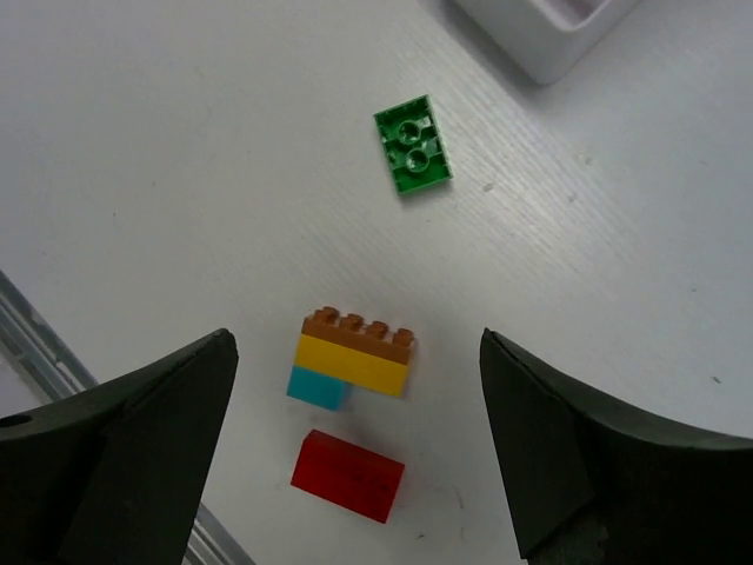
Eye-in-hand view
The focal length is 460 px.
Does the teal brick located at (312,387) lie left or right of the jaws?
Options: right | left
left
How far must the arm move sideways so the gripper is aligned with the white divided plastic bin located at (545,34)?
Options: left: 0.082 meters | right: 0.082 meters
right: 0.082 meters
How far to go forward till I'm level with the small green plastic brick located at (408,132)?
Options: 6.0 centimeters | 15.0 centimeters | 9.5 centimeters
15.0 centimeters
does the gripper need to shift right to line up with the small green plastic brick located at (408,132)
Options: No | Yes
Yes
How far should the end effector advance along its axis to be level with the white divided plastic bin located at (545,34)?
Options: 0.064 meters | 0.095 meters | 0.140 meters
0.140 meters
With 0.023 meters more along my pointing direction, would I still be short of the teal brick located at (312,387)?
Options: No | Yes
Yes
